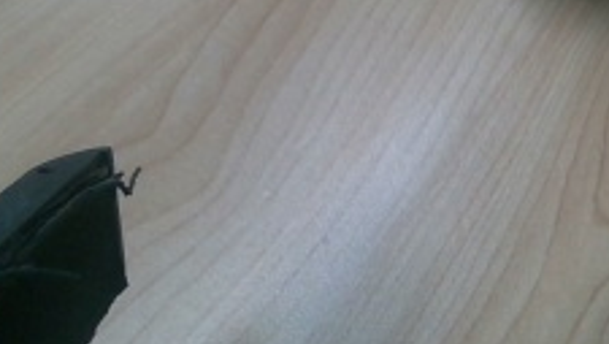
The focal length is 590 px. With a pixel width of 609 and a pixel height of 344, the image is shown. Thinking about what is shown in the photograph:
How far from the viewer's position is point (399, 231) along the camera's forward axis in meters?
0.16

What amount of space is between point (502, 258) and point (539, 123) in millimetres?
45

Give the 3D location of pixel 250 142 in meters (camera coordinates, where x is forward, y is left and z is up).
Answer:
(0.169, 0.015, 0.009)

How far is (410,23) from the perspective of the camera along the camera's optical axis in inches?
7.43

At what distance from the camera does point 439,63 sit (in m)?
0.18

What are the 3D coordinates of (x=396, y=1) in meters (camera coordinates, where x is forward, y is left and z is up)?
(0.193, -0.031, 0.057)

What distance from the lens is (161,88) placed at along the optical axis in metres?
0.18

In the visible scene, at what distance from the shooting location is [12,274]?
0.07 metres

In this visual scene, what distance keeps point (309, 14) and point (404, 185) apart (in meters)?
0.07

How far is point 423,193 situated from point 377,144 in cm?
1.9

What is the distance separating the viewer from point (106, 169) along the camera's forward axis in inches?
3.61

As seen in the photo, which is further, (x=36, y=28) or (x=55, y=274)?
(x=36, y=28)

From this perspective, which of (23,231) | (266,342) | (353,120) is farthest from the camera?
(353,120)

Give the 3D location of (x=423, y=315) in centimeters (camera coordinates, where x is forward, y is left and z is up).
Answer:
(14.7, -3.0, -3.5)

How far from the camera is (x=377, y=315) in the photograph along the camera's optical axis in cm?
14.7

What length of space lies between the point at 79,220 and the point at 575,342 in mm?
119

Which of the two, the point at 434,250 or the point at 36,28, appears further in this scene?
the point at 36,28

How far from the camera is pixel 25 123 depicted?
174 mm

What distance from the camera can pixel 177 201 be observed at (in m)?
0.16

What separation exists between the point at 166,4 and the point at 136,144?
0.175 ft

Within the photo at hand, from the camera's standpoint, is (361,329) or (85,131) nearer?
(361,329)

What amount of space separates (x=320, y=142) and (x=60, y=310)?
0.10 metres

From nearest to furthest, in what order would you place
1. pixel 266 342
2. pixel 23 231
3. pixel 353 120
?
pixel 23 231, pixel 266 342, pixel 353 120
